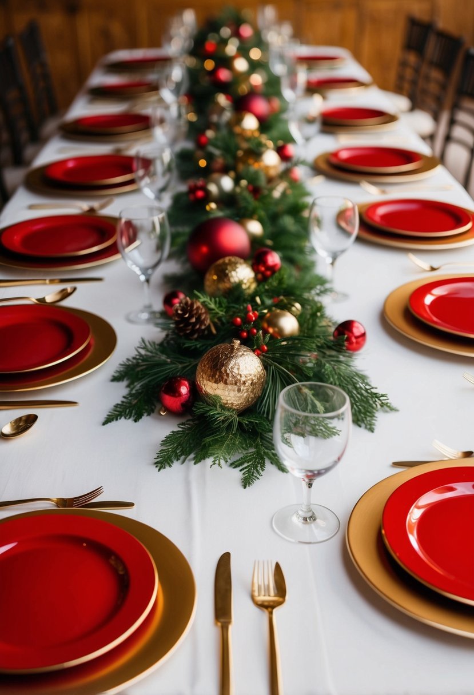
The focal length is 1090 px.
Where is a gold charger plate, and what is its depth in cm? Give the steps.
Position in the image: (379, 179)
Edge pixels: (314, 167), (434, 171)
Size in pixels = sqrt((434 - 314)^2 + (171 - 167)^2) = 120 px
Real size ≈ 29.5 cm
Depth = focal length * real size / size in pixels = 1090 * 29.5 / 120 = 268.0 cm
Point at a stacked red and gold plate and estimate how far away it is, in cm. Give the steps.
Position in the image: (84, 175)
Edge pixels: (25, 179), (132, 172)
Size in pixels = sqrt((132 - 25)^2 + (179 - 172)^2) = 107 px
Real size ≈ 26.2 cm
Depth = focal length * real size / size in pixels = 1090 * 26.2 / 107 = 266.9 cm
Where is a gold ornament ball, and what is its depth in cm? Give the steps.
Position in the image: (231, 375)
Edge pixels: (200, 359), (261, 391)
Size in pixels = sqrt((261 - 200)^2 + (391 - 359)^2) = 69 px
Real size ≈ 10.5 cm
Depth = focal length * real size / size in pixels = 1090 * 10.5 / 69 = 165.9 cm
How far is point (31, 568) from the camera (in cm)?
146.8
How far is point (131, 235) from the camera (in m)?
1.956
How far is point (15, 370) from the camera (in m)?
1.801
